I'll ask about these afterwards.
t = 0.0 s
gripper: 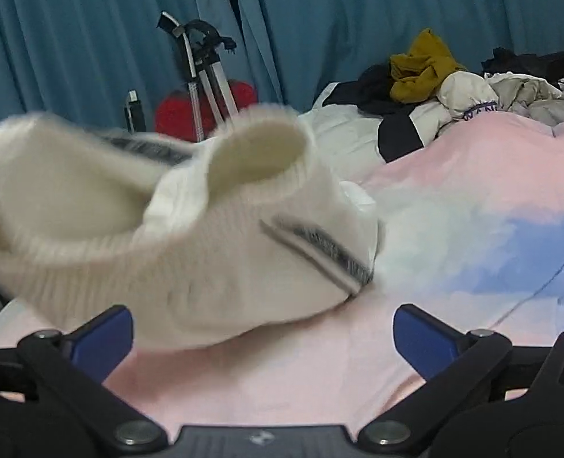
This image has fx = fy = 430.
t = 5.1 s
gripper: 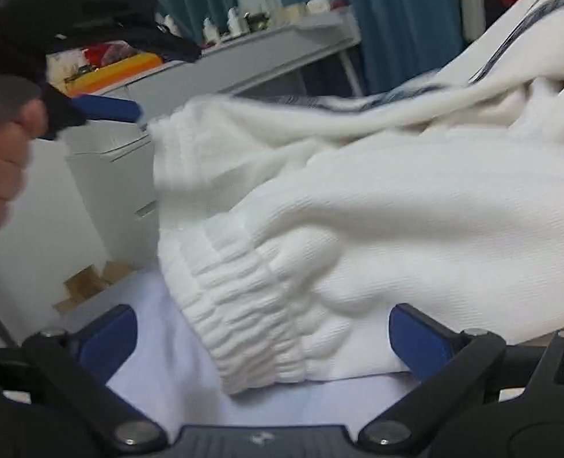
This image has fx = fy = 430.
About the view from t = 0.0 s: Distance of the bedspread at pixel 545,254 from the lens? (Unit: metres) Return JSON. {"estimate_m": 0.36}
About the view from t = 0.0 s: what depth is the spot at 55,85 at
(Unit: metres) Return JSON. {"estimate_m": 1.76}
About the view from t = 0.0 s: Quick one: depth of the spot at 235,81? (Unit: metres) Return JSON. {"estimate_m": 1.60}
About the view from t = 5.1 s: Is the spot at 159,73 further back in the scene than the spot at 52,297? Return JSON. {"estimate": false}
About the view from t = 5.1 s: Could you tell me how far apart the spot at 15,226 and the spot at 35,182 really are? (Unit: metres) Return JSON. {"estimate_m": 0.17}
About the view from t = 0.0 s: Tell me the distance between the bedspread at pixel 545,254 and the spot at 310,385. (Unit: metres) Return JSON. {"estimate_m": 0.26}
